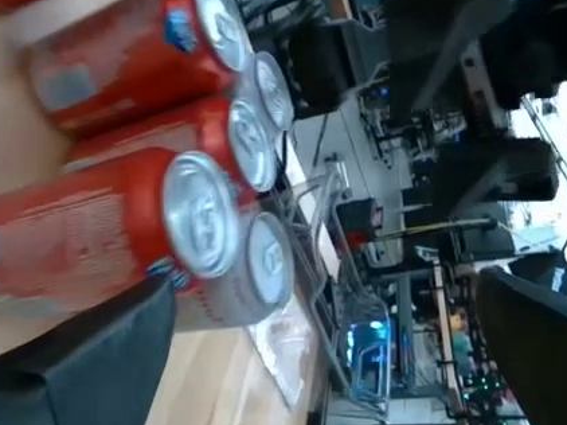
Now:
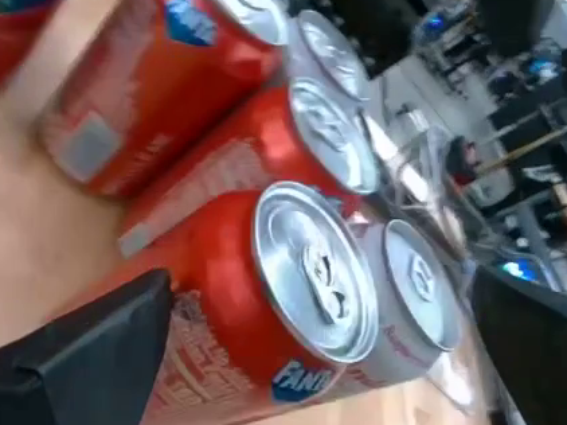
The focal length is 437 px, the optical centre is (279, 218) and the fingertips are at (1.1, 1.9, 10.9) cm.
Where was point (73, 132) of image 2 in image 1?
[59, 71]
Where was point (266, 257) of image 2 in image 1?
[170, 196]
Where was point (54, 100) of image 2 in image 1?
[50, 40]
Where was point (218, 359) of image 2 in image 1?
[119, 242]
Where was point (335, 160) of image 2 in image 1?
[248, 163]
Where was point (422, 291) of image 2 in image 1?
[269, 267]
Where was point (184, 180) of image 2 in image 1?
[134, 139]
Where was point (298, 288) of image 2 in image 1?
[185, 221]
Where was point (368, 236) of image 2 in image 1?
[248, 219]
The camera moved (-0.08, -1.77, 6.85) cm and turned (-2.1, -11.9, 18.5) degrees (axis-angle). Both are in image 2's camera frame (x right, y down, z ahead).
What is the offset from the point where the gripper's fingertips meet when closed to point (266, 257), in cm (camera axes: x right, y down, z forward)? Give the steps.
Match in image 1: (170, 196)
Lens distortion: small
With the camera's turn undone = (170, 196) rotated by (2.1, 11.9, -18.5) degrees = (258, 201)
Disparity in y = 201 - 257 = -56 px
Pixels from centre = 201 - 218 = -17 px
Depth = (focal length · move down - pixels from centre · move ahead) / disparity = (437 · (-1.77) - (-17) · 6.85) / (-56) = (-773.49 - (-116.45)) / (-56) = -657.04 / (-56) = 11.7 cm
Right of the camera = (x - centre x) · depth / focal length = (266 - 279) · 11.7 / 437 = -0.3 cm
Down from the camera = (y - centre y) · depth / focal length = (257 - 218) · 11.7 / 437 = 1.0 cm
Offset = (right, down, depth) - fingertips = (-0.3, 1.0, 11.7) - (1.1, 1.9, 10.9) = (-1.4, -0.9, 0.8) cm
Between the fingers? maybe
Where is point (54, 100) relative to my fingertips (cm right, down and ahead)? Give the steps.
Match in image 1: (50, 40)
Lens distortion: small
With the camera's turn undone = (50, 40) rotated by (2.1, 11.9, -18.5) degrees = (110, 101)
Disparity in x = 110 - 54 = 56 px
Pixels from centre = 110 - 279 = -169 px
Depth = (focal length · move right - pixels from centre · move ahead) / disparity = (437 · (-0.08) - (-169) · 6.85) / 56 = (-34.96 - (-1157.65)) / 56 = 1122.69 / 56 = 20.0 cm
Right of the camera = (x - centre x) · depth / focal length = (54 - 279) · 20.0 / 437 = -10.3 cm
Down from the camera = (y - centre y) · depth / focal length = (100 - 218) · 20.0 / 437 = -5.4 cm
Offset = (right, down, depth) - fingertips = (-10.3, -5.4, 20.0) - (1.1, 1.9, 10.9) = (-11.4, -7.3, 9.1) cm
Between the fingers? no
